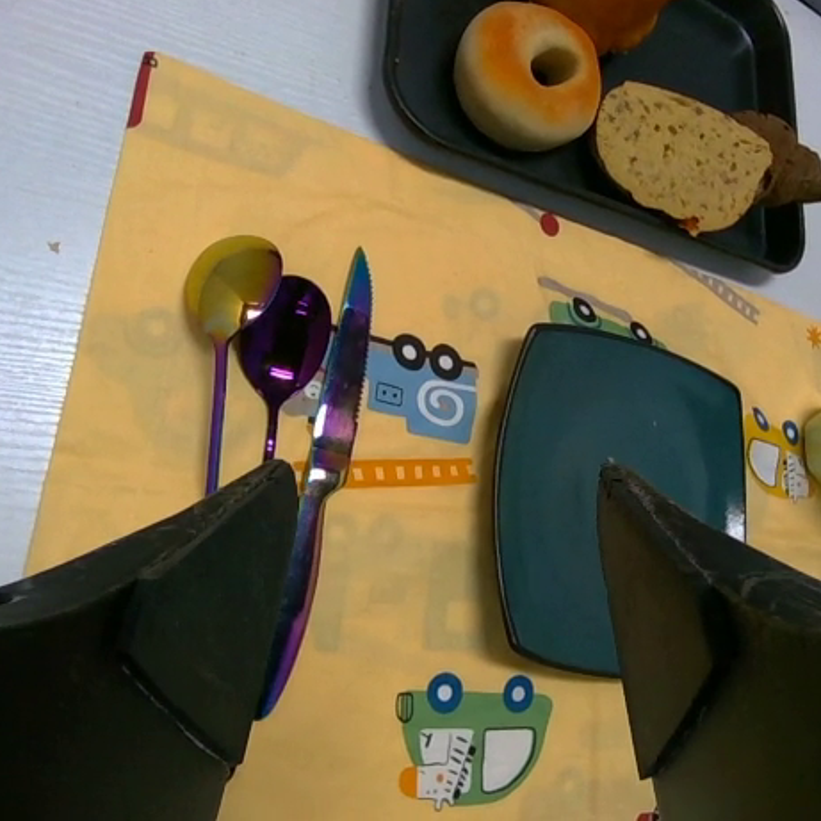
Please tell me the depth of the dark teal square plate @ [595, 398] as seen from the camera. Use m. 0.390 m
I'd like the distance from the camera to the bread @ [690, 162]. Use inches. 17.0 in
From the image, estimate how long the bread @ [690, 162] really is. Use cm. 11.0 cm
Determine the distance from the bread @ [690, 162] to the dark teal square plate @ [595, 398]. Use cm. 16.6 cm
